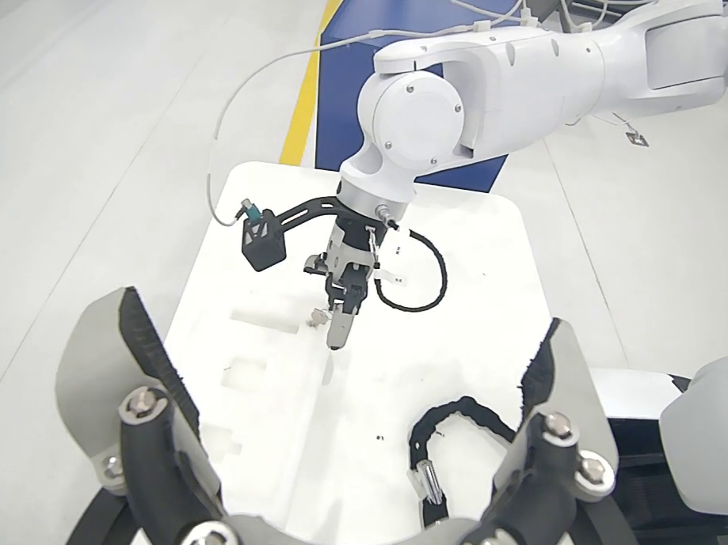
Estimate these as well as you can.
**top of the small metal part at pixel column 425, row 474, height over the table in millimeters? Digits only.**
31

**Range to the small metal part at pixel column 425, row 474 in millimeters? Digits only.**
443

